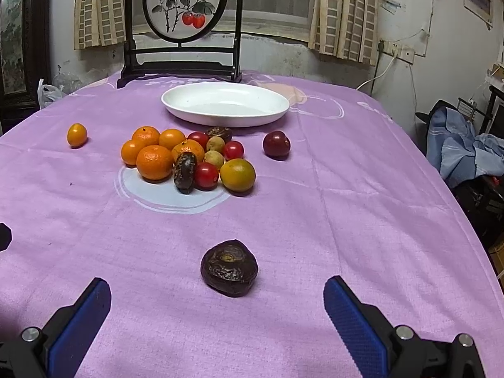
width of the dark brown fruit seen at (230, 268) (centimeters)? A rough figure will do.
4 cm

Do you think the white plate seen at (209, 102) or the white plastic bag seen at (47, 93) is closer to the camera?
the white plate

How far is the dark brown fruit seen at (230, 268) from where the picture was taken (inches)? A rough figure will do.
7 in

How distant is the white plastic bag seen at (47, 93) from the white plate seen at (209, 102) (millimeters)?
1091 mm

